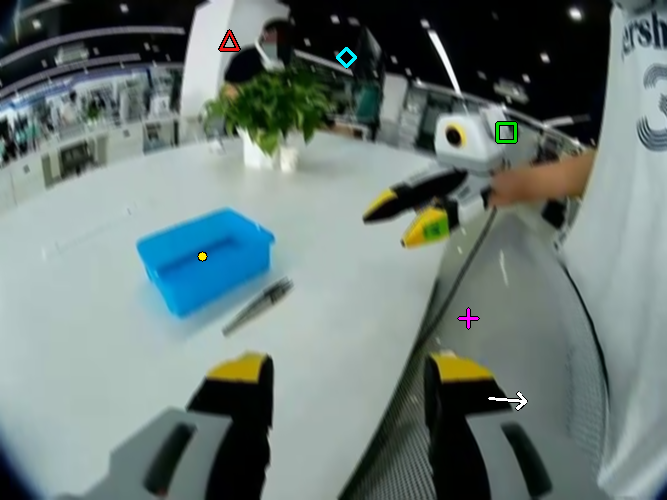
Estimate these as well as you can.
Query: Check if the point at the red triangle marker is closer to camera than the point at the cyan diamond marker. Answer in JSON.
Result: {"estimate": true}
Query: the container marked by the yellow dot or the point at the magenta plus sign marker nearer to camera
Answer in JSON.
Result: {"estimate": "point at the magenta plus sign marker"}
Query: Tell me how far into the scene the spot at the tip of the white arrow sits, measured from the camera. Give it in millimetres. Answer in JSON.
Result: {"estimate_mm": 196}
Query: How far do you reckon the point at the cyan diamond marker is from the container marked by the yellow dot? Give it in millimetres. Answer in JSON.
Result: {"estimate_mm": 5877}
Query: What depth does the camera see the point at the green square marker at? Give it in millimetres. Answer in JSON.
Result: {"estimate_mm": 214}
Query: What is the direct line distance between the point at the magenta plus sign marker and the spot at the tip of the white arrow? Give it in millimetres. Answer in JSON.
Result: {"estimate_mm": 144}
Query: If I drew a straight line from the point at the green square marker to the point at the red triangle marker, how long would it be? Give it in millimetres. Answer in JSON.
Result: {"estimate_mm": 3371}
